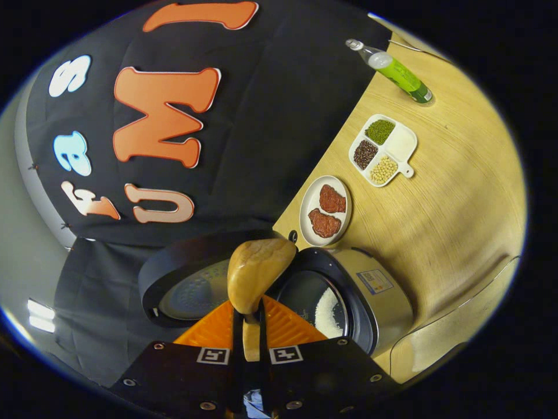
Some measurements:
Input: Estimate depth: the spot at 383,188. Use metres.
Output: ~0.348 metres
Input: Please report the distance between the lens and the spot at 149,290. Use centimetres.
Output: ~13.3 centimetres
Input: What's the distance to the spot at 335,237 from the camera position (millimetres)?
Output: ~442 millimetres
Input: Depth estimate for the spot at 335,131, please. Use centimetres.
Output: ~52.2 centimetres
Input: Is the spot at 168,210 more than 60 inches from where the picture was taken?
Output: no
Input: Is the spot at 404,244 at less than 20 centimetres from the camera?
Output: no
